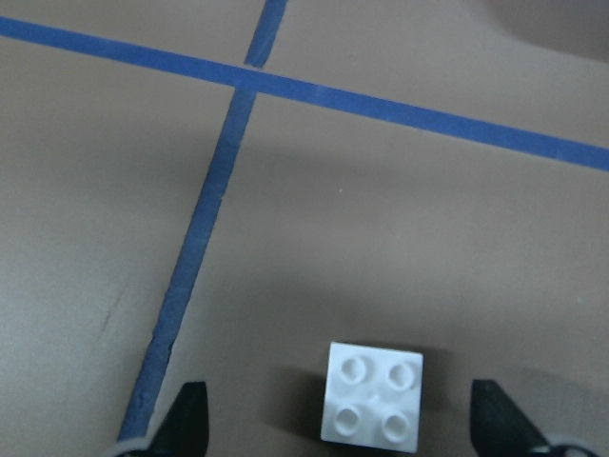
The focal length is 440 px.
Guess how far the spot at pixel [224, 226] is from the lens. 187 mm.
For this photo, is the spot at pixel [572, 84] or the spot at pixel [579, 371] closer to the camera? The spot at pixel [579, 371].
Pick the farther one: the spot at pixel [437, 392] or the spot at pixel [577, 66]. The spot at pixel [577, 66].
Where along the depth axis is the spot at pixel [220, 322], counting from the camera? 178 mm.
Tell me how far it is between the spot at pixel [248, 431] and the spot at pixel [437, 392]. 74 mm.
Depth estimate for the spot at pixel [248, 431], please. 169 mm.
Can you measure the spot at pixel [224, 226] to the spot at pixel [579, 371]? 151 mm.
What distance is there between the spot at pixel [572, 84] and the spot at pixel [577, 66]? 10 mm.
